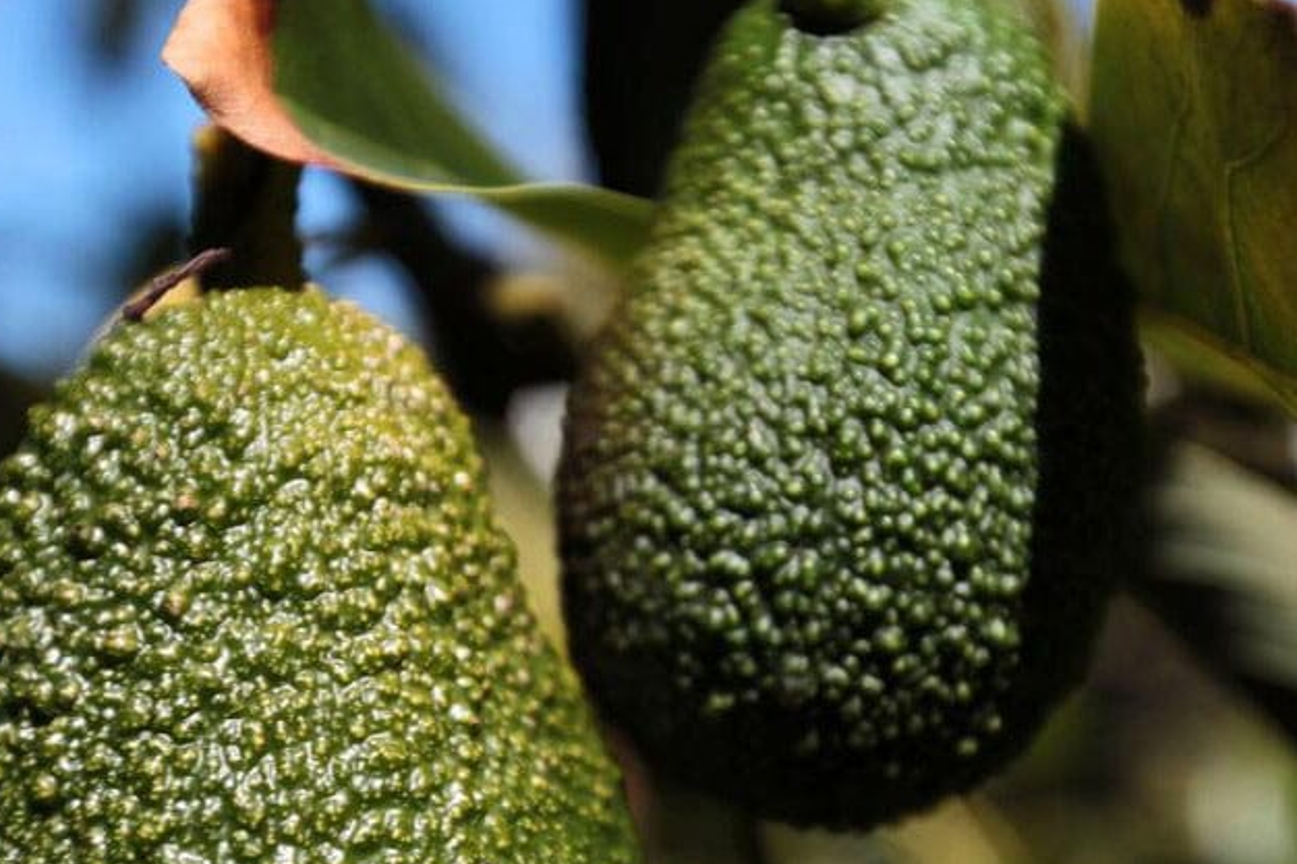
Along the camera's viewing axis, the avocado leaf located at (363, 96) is 31.9 cm out.
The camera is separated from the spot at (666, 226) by 32.0 cm.
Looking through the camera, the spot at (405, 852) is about 29.0 cm away.
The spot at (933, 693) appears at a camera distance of 30.8 cm.
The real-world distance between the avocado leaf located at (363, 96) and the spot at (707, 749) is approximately 7.2 cm.
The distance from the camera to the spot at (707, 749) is 31.4 cm.
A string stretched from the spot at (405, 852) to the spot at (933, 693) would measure 5.5 cm.
